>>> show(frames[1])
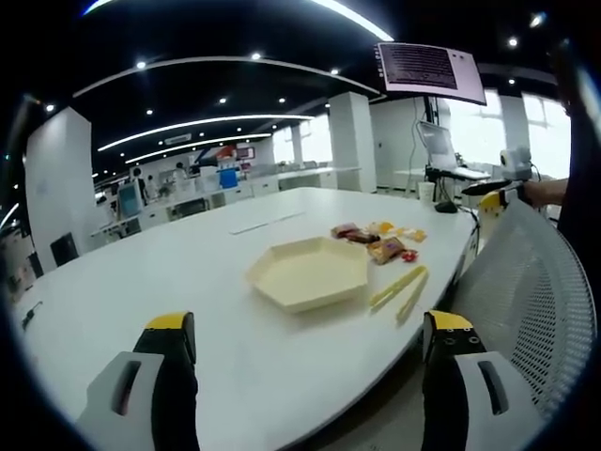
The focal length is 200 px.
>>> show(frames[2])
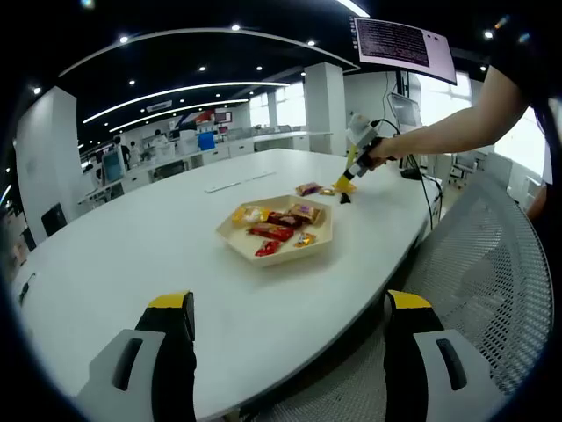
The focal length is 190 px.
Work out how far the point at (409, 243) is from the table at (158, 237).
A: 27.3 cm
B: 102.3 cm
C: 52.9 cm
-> C: 52.9 cm
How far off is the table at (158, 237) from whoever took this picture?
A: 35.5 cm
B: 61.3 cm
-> A: 35.5 cm
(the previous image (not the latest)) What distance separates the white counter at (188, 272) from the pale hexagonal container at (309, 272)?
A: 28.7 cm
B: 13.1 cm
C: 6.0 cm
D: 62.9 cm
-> A: 28.7 cm
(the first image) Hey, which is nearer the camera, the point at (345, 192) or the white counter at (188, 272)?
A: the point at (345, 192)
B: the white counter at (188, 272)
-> B: the white counter at (188, 272)
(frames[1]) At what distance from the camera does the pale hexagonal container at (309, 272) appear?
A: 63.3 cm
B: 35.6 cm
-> B: 35.6 cm
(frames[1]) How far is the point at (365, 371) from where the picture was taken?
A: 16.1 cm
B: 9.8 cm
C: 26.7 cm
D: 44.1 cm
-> A: 16.1 cm
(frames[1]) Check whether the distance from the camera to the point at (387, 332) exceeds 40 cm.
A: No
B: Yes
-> A: No
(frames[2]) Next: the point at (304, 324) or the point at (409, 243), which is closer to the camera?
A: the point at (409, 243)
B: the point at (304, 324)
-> B: the point at (304, 324)
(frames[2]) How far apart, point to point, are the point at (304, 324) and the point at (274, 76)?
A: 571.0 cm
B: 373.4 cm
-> A: 571.0 cm
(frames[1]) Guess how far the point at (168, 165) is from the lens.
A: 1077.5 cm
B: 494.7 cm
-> B: 494.7 cm
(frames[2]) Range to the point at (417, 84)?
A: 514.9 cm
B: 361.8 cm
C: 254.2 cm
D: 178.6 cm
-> C: 254.2 cm
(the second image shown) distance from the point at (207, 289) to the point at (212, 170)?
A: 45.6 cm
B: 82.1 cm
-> B: 82.1 cm
